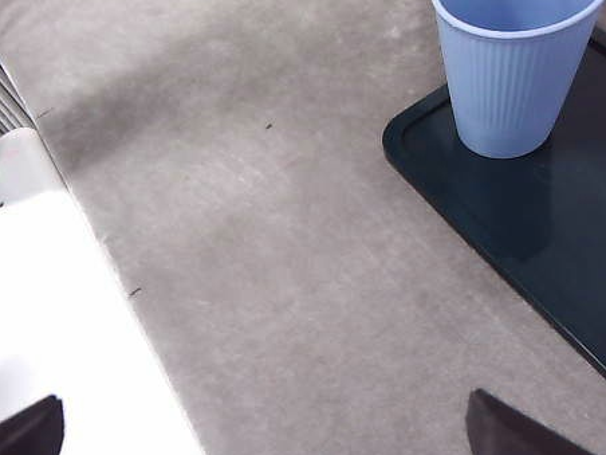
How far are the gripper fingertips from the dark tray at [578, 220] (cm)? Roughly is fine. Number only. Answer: 29
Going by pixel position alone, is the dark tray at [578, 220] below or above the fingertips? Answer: above
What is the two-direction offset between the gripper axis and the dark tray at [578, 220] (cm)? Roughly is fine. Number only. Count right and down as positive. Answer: (18, 3)
